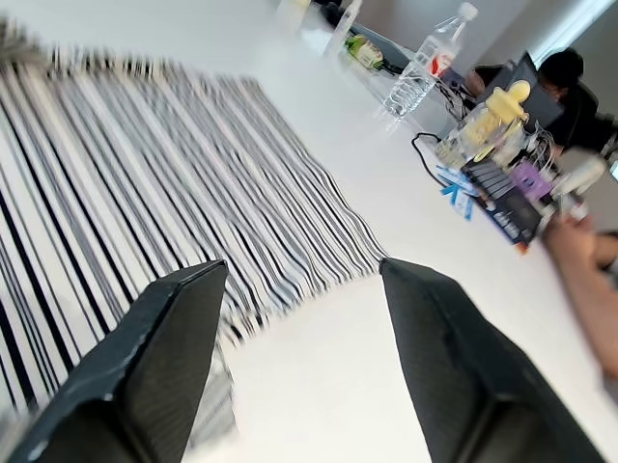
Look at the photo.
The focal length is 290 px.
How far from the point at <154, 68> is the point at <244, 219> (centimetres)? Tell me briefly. approx 19.4cm
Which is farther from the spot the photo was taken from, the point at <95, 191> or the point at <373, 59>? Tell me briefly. The point at <373, 59> sits farther back.
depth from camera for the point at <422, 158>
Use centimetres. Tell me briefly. About 62.8cm.
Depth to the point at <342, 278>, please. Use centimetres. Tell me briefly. The camera is 27.9cm from the point at <342, 278>.
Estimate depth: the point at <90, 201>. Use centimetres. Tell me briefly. I'd say 18.6cm.
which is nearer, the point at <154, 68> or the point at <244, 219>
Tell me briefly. The point at <244, 219> is closer.
